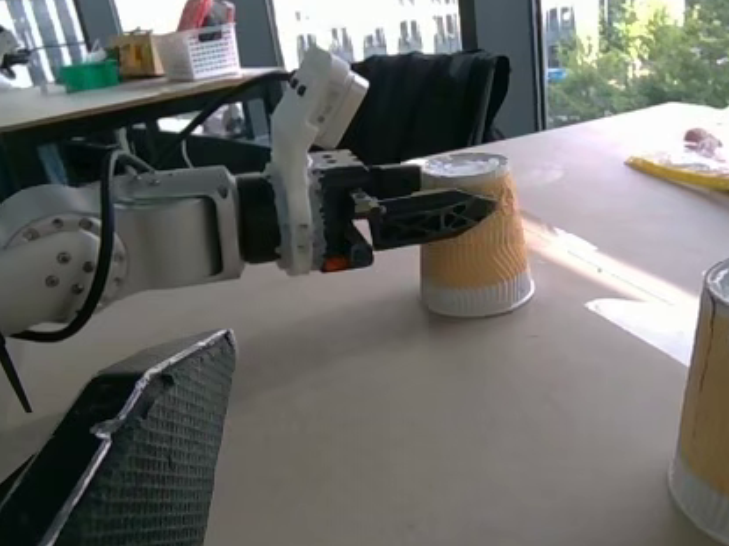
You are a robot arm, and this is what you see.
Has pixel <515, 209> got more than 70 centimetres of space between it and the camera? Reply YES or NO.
NO
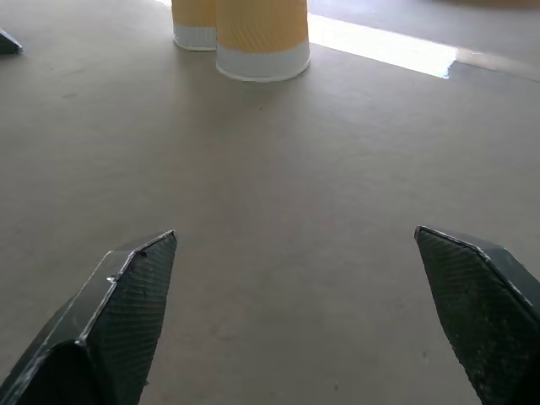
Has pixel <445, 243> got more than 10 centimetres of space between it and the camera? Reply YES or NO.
NO
